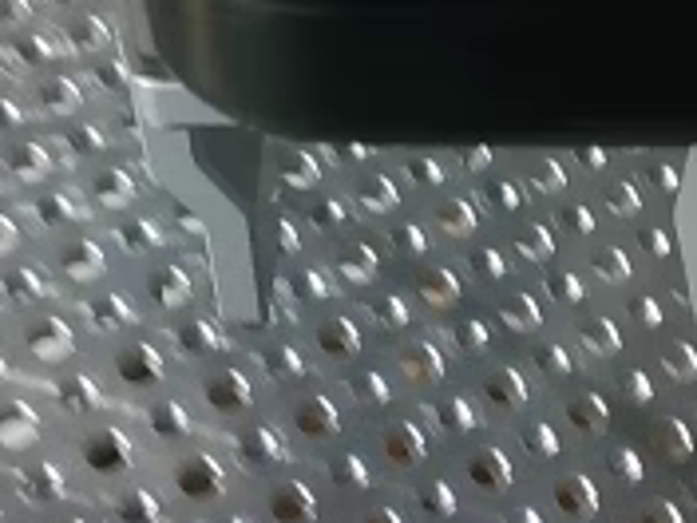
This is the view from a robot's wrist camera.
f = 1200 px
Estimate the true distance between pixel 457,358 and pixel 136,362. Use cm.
Around 7.2 cm, point to point.
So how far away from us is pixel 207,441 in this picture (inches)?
Roughly 10.2 in from the viewpoint.
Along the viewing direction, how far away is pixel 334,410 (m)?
Its depth is about 0.268 m.
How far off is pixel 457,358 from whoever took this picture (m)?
I'd say 0.277 m.
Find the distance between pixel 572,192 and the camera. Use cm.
30.2 cm.
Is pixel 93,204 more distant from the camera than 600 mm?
Nope.
